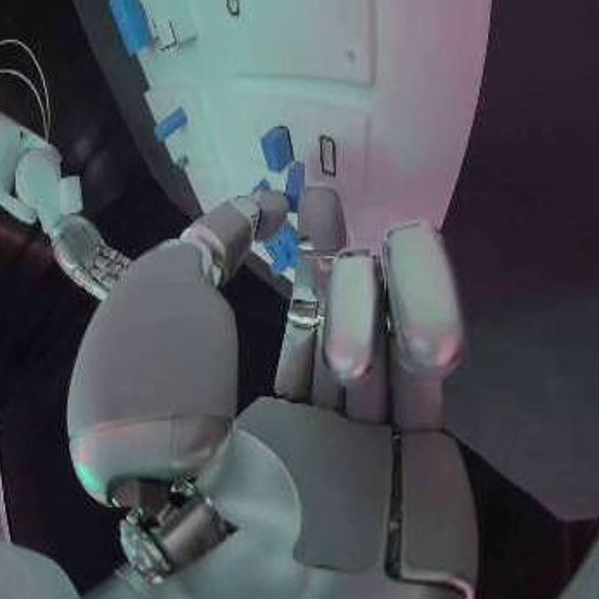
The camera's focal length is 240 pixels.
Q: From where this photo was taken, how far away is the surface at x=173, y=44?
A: 12.1 cm
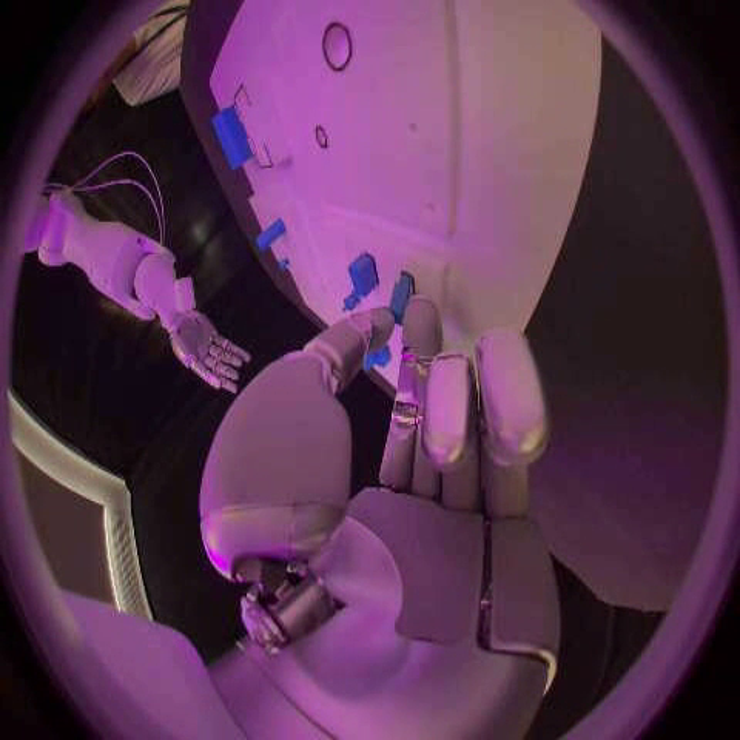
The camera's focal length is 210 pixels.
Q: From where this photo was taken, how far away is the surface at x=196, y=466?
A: 77.1 cm
